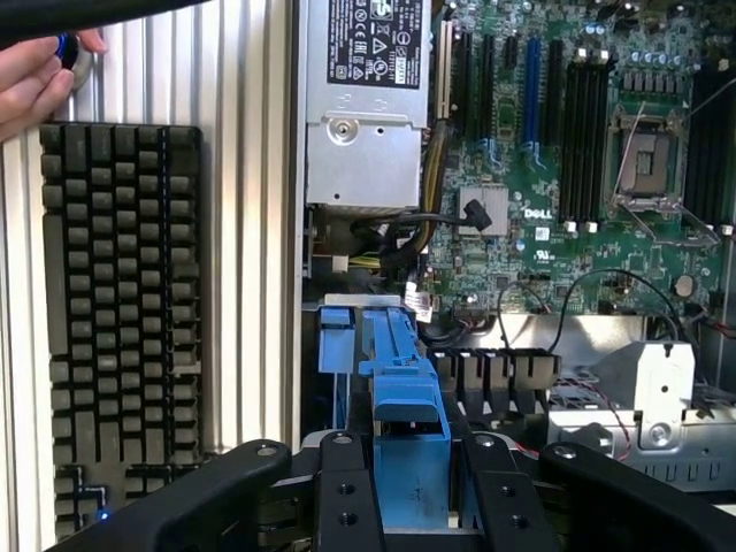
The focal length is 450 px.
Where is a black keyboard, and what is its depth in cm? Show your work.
Position in the image: (121, 183)
Edge pixels: (48, 331), (199, 330)
Span in pixels = √((199 - 48)² + (331 - 330)²) = 151 px
True span ≈ 12.3 cm
Distance = focal length · true span / span in pixels = 450 · 12.3 / 151 = 36.7 cm
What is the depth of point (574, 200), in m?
0.414
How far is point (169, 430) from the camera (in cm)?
39.3
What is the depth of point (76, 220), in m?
0.364
